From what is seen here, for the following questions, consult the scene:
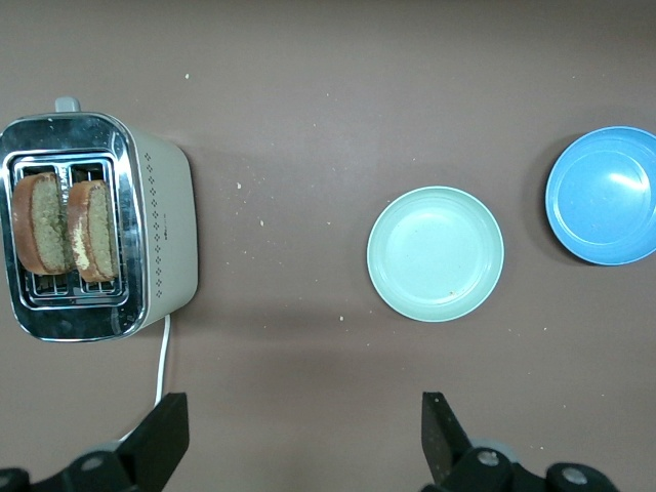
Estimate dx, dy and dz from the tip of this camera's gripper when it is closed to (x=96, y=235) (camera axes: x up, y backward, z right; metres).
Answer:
(0.077, -0.227, -0.223)

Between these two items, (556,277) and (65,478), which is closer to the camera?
(65,478)

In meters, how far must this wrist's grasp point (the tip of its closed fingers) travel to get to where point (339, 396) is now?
0.482

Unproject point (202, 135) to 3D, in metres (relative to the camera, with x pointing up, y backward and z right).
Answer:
(0.170, -0.586, -0.191)

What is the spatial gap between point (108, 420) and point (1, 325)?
0.222 meters

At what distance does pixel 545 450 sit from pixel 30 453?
0.820 meters

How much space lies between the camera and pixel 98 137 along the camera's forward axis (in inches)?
16.14

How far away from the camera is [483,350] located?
0.608 meters

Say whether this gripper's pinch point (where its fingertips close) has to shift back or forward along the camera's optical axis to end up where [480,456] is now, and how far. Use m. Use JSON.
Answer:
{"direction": "back", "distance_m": 0.059}

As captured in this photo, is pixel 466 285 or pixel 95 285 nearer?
pixel 95 285

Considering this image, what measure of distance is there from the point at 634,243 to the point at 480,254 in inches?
8.86

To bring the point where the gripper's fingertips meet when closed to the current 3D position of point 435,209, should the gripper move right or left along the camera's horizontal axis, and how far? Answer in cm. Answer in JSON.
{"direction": "right", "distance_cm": 16.2}

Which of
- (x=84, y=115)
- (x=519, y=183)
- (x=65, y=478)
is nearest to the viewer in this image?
(x=65, y=478)

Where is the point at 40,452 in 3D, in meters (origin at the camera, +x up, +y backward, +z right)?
(-0.324, -0.631, -0.466)

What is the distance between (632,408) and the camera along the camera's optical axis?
61.2 centimetres

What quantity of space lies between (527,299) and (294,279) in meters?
0.354

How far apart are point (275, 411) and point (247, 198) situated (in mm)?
333

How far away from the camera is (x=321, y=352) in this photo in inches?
24.06

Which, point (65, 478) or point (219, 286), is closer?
point (65, 478)

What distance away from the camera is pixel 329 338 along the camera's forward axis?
0.609 meters

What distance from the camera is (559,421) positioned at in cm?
61.5

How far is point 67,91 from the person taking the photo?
58.3cm

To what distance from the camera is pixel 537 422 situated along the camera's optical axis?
61.6 centimetres

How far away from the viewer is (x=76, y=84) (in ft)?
1.910

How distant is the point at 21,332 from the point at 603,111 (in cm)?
94.5

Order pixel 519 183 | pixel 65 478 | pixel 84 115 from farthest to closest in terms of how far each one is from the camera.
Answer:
1. pixel 519 183
2. pixel 84 115
3. pixel 65 478

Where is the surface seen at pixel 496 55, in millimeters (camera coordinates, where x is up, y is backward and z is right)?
(283, -572, 240)
